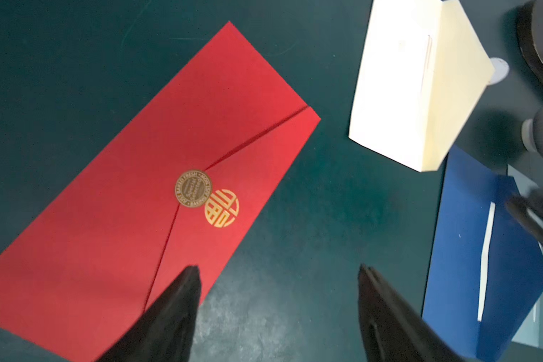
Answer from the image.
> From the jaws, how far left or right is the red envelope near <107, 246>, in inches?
4.2 in left.
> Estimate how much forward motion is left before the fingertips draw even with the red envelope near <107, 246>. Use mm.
43 mm.
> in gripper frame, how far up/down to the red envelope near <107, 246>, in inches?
1.2 in down.
